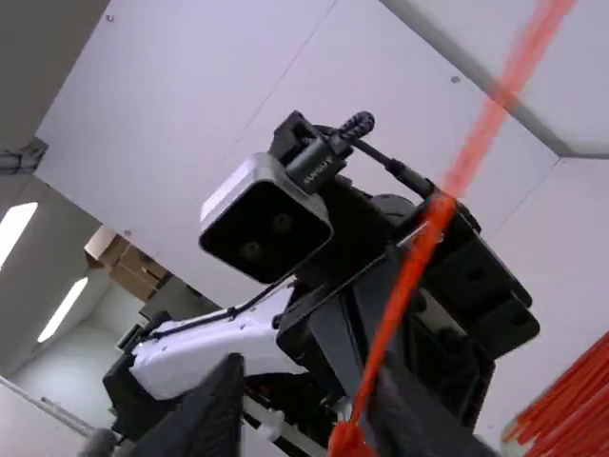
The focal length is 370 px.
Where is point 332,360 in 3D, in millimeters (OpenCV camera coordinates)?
(10, 47, 137)

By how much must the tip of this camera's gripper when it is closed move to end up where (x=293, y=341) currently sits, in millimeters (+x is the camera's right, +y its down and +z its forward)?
(-6, 15, 76)

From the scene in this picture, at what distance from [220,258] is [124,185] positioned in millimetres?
811

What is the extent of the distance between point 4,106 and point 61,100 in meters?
0.21

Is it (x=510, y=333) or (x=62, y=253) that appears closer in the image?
(x=510, y=333)

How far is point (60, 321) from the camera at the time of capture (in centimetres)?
401.6

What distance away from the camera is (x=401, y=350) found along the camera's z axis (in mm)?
119

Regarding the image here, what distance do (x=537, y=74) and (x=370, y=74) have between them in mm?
314

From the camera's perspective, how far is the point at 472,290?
0.16 metres

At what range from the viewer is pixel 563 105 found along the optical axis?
0.70 m

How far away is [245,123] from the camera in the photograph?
2.693ft

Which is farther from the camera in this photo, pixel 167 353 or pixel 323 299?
pixel 167 353

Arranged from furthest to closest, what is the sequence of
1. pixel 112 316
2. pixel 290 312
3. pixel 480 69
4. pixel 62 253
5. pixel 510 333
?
pixel 112 316 > pixel 62 253 > pixel 480 69 > pixel 290 312 > pixel 510 333

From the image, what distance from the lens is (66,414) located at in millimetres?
3428

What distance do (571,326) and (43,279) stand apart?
12.969 feet

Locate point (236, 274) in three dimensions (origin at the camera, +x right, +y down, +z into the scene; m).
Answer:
(-0.167, 0.101, 0.902)

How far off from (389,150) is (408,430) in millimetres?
821

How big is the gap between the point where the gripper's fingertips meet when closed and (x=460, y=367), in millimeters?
78

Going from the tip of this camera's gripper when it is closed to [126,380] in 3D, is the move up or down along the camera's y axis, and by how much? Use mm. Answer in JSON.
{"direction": "down", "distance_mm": 105}

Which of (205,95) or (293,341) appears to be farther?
(205,95)

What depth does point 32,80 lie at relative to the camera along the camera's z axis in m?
0.89

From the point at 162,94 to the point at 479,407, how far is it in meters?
0.85

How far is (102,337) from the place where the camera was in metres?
4.73

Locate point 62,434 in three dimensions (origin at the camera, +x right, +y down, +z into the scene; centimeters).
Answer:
(-205.4, 170.1, 311.6)

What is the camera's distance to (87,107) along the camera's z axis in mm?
819

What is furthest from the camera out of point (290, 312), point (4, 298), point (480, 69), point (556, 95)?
point (4, 298)

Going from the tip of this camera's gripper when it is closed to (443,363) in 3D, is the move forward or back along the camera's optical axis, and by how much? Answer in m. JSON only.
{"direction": "forward", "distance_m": 0.050}
